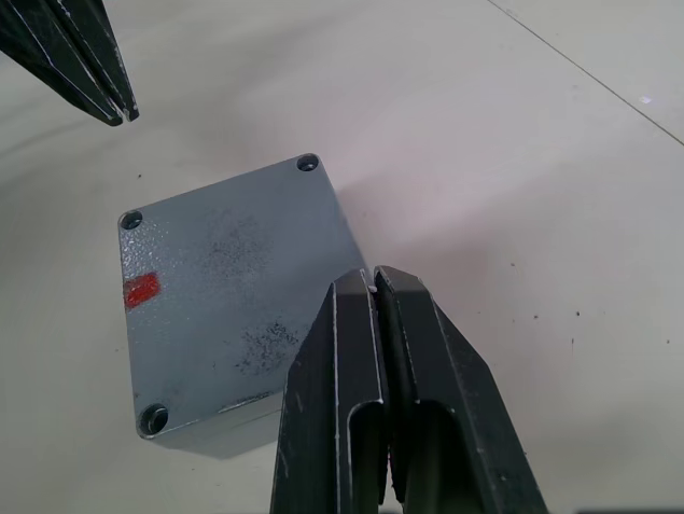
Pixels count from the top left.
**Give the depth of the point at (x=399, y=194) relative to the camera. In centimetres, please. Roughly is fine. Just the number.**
20

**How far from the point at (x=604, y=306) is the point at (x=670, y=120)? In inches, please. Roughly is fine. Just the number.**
5

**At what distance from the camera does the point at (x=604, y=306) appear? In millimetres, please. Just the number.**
158

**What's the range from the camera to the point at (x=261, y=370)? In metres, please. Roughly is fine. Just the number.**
0.11

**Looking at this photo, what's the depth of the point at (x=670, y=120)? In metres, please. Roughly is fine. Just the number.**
0.20

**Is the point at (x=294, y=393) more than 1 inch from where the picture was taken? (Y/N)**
Y.

